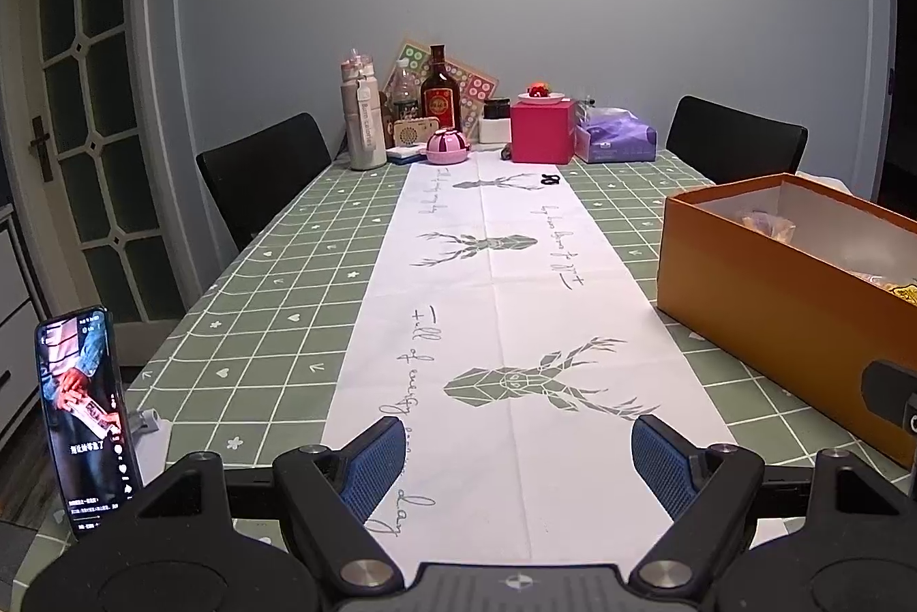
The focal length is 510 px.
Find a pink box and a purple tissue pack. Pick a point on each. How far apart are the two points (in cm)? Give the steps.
Pink box: at (543, 132), depth ≈ 96.3 cm
Purple tissue pack: at (615, 139), depth ≈ 96.5 cm
Gap in the image plane ≈ 14.3 cm
Depth gap = 96.5 − 96.3 = 0.2 cm
Straight-line distance = √(gap in the image plane² + depth gap²) = √(14.3² + 0.2²) = 14.3 cm
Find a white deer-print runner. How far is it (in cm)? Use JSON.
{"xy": [502, 313], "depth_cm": 48.9}
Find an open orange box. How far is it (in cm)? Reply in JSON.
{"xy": [789, 313], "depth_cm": 35.0}
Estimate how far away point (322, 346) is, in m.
0.45
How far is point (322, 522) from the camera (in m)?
0.07
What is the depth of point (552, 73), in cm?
118.8
